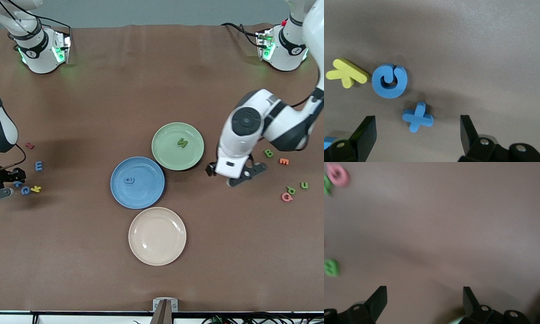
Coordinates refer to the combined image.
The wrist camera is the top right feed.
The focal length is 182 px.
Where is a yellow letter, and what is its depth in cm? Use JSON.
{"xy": [347, 73], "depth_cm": 16.2}
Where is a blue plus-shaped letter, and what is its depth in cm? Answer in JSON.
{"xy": [417, 116], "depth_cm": 17.1}
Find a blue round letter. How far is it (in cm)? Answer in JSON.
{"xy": [389, 80], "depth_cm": 16.4}
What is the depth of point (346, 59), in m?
0.167
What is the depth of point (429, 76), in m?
0.169
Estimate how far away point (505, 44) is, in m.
0.162
